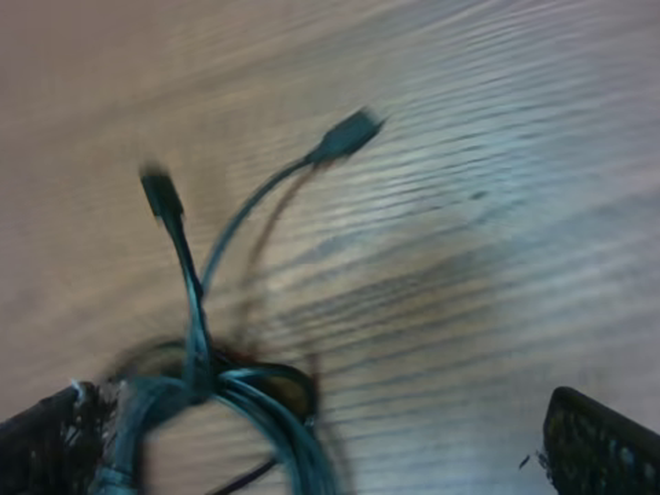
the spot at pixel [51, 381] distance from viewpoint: 24 centimeters
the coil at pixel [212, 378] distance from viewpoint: 21 centimeters
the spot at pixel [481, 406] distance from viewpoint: 19 centimeters
